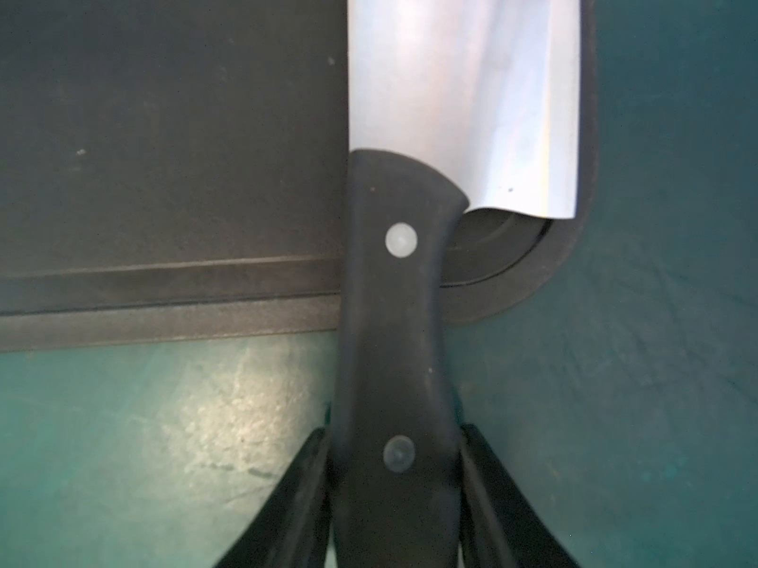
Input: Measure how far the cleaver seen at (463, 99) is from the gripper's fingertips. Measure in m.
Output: 0.097 metres
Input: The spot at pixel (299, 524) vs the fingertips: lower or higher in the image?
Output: lower
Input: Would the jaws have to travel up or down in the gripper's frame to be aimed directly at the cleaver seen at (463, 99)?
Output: up
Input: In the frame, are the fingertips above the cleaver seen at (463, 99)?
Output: no
